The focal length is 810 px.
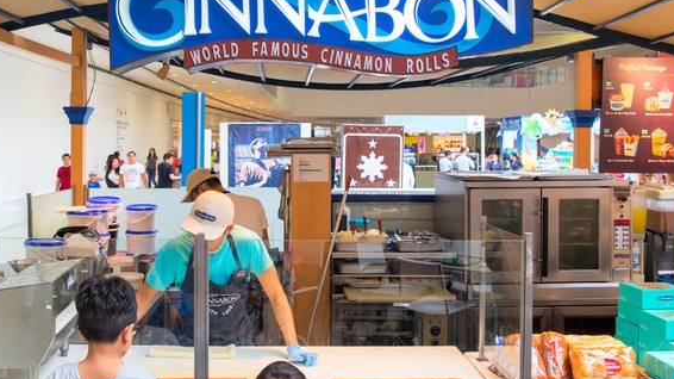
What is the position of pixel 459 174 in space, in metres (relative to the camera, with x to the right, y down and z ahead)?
(1.11, -0.14, 7.37)

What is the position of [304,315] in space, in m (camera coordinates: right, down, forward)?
(-0.17, 0.66, 4.25)

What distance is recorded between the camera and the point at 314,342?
166 inches

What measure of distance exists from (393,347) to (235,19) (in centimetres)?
205

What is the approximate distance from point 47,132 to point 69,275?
13723mm

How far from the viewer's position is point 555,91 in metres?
25.1

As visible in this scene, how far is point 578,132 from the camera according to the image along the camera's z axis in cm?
879

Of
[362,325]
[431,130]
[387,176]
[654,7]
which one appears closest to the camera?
[362,325]

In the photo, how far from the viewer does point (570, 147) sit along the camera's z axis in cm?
2376

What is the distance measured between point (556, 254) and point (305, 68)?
17.5 ft

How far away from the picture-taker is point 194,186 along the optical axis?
6.02 meters

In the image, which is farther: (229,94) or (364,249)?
(229,94)

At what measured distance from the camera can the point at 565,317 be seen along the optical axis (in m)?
6.99

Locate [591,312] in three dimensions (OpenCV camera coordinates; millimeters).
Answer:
(2193, 1064, 7015)

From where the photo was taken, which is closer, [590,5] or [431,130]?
[590,5]

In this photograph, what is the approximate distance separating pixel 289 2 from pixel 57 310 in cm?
219

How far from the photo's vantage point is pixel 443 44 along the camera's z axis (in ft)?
15.7

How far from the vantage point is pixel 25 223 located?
7.09 m

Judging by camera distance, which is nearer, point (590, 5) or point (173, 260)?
point (173, 260)

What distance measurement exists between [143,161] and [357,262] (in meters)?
22.8

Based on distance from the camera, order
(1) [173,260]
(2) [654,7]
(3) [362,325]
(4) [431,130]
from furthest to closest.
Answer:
(4) [431,130], (2) [654,7], (3) [362,325], (1) [173,260]

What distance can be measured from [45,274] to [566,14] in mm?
5325

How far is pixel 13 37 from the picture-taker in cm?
740
